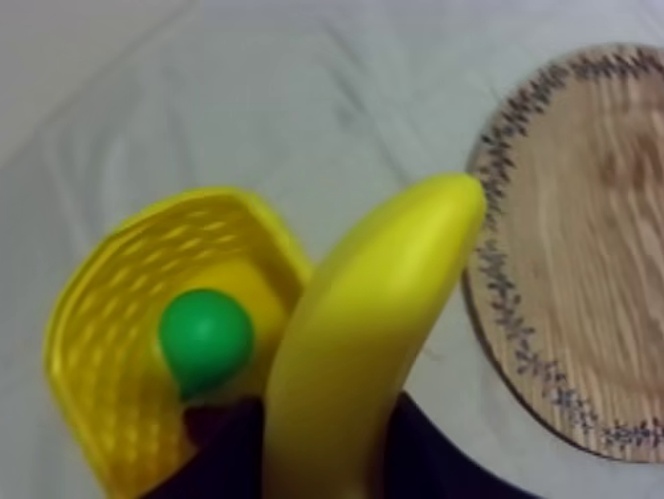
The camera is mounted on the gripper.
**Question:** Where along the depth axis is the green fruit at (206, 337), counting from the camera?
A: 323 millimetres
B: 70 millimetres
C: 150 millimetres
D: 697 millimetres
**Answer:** A: 323 millimetres

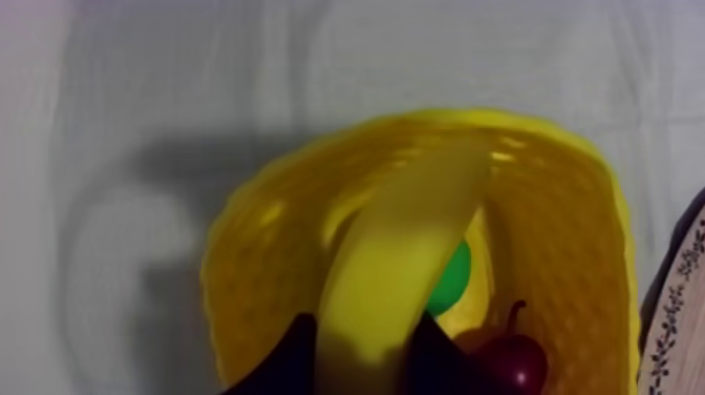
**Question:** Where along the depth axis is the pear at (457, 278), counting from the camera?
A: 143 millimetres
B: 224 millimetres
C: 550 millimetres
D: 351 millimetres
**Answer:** B: 224 millimetres

